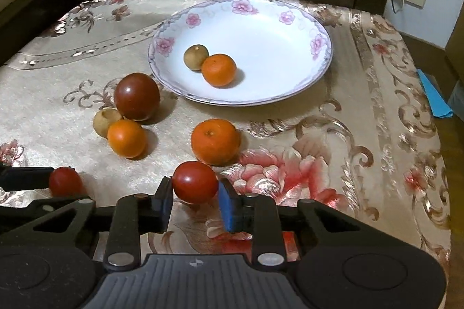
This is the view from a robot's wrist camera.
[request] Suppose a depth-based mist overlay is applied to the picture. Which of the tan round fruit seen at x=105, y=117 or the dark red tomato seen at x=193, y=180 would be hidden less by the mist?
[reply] the dark red tomato
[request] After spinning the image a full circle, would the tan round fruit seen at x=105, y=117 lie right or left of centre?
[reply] left
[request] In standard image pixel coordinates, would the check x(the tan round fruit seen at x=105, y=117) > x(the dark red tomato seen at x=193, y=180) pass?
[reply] no
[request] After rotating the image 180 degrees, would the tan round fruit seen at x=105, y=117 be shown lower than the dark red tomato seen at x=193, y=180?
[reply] yes
